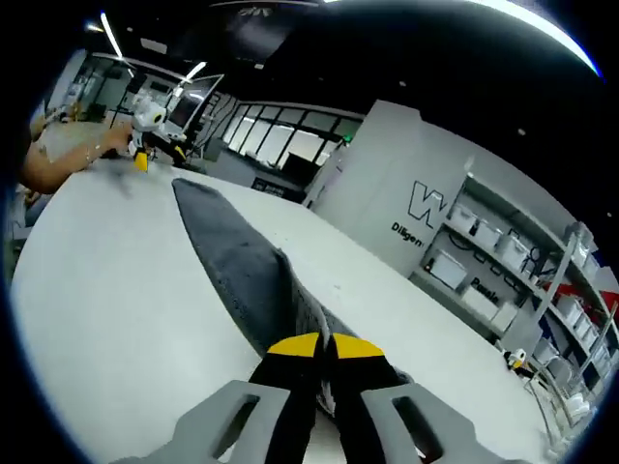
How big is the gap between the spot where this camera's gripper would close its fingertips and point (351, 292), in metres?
0.352

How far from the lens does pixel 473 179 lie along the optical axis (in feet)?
5.150

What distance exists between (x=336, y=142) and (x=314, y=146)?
1.627 feet

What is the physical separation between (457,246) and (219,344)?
262.7 centimetres

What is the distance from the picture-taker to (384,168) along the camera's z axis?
8.527 feet

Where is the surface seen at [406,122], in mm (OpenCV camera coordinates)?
(1252, -1722, 2419)

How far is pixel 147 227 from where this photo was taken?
252 mm

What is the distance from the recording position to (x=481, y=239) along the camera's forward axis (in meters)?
1.599

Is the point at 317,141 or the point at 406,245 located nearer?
the point at 406,245

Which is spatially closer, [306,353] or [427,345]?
[306,353]

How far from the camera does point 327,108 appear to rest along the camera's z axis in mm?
3655

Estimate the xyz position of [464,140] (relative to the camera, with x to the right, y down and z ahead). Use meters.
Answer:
(1.984, -1.379, 2.043)

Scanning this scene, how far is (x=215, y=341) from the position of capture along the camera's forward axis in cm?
17.2

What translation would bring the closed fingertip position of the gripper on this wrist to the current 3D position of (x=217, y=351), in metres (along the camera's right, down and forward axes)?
(-0.114, 0.055, 0.036)

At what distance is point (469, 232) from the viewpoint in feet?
5.766

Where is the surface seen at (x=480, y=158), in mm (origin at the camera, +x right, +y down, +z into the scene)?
(2139, -1109, 1949)

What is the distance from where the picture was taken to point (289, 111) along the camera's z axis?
172.38 inches

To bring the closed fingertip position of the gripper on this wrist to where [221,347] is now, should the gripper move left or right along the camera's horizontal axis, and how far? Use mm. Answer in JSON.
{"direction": "left", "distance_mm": 112}

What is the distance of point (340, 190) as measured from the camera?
2863mm

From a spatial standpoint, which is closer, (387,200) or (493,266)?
(493,266)

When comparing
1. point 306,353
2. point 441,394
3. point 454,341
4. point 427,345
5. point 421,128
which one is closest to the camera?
point 306,353

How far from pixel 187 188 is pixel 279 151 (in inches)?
175.37

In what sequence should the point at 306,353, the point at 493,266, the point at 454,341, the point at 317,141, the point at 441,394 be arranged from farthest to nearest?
the point at 317,141
the point at 493,266
the point at 454,341
the point at 441,394
the point at 306,353

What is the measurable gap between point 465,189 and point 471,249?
742 millimetres

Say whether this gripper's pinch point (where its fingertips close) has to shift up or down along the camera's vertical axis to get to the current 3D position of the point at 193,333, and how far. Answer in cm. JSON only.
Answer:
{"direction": "down", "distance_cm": 3.9}

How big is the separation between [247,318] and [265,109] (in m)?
6.200

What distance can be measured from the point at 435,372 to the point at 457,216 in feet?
6.449
